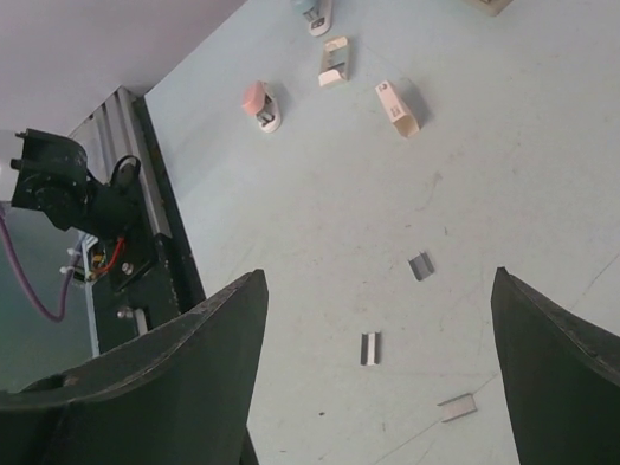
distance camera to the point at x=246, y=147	63 cm
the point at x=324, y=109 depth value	58 cm
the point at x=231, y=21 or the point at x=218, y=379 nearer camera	the point at x=218, y=379
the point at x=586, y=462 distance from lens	8 cm
